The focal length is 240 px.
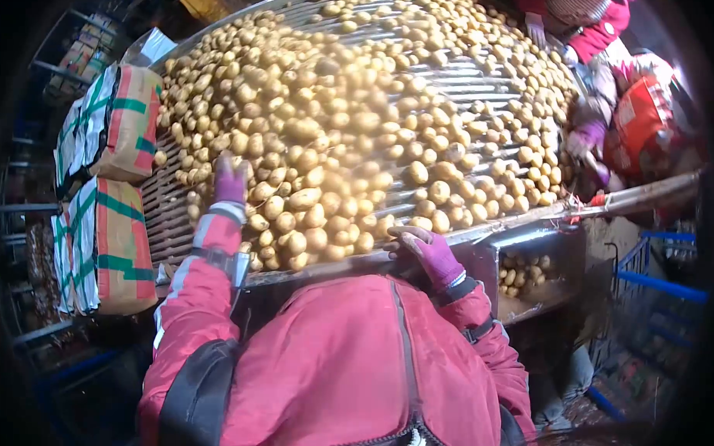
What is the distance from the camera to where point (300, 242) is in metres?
0.507

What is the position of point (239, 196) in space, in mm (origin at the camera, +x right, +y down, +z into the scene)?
(-244, -55, 451)

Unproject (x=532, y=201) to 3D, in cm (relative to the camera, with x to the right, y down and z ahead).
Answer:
(48.5, -6.1, 52.6)

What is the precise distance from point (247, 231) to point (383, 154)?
416 mm

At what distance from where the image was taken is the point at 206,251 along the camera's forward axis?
1.165ft

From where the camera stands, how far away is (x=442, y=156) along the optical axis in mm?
542

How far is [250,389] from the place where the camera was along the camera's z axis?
13.7cm

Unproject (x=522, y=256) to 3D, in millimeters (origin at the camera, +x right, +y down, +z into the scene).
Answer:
(578, 115, 679)

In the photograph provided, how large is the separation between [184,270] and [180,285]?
30mm

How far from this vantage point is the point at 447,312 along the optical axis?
0.337 metres

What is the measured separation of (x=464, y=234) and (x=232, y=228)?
0.509 meters

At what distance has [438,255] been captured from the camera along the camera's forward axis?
371 mm

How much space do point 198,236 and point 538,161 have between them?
86.1cm

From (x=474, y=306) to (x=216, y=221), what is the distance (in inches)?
18.38

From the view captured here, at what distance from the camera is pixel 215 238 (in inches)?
14.42

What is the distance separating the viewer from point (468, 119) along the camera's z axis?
1.778 ft

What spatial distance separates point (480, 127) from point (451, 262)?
41.0 centimetres

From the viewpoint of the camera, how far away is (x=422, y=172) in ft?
1.802
